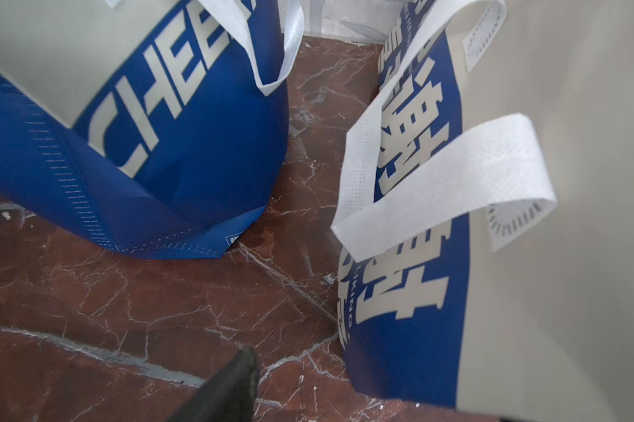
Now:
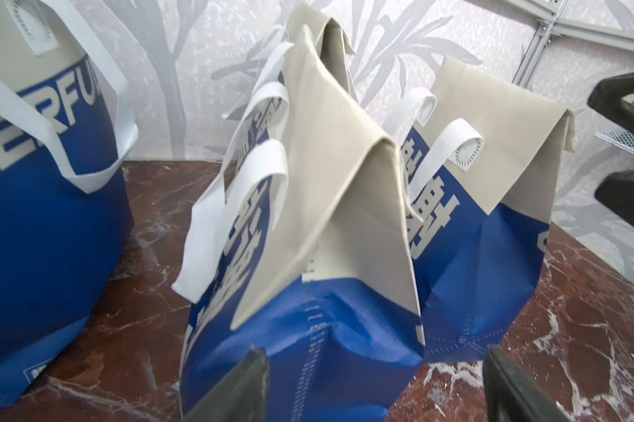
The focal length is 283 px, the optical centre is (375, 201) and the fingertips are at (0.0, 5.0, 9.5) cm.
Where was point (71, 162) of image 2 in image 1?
[254, 58]
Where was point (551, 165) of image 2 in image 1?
out of view
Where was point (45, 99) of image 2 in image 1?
out of view
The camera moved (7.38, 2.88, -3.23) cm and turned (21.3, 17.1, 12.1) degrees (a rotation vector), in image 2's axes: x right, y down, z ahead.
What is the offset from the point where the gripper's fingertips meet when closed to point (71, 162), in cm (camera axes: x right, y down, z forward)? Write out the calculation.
In image 1: (254, 58)
Lens distortion: small
Corrected for the turn = (254, 58) rotated by (-21.3, -17.1, -12.1) degrees = (135, 198)
Parallax in x = 135 - 71 = 64 px
Pixels from centre = 135 - 375 = -240 px
Depth = (focal length * move right - pixels from centre * move ahead) / parallax = (283 * 7.38 - (-240) * (-3.23)) / 64 = (2088.54 - 775.2) / 64 = 1313.34 / 64 = 20.5 cm
Right of the camera ~ -22.1 cm
Down from the camera ~ -2.7 cm
From the fingertips = (right, down, depth) - fingertips = (-22.1, -2.7, 20.5) - (0.0, 5.0, 9.5) = (-22.1, -7.7, 11.0) cm
Between the fingers? no
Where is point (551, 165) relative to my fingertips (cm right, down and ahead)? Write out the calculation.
In image 1: out of view, so can't triangulate
Estimated depth ~ 20.0 cm
Right of the camera ~ 12.5 cm
Down from the camera ~ -2.4 cm
From the fingertips = (right, down, depth) - fingertips = (12.5, -2.4, 20.0) - (0.0, 5.0, 9.5) = (12.5, -7.4, 10.5) cm
Between the fingers? no
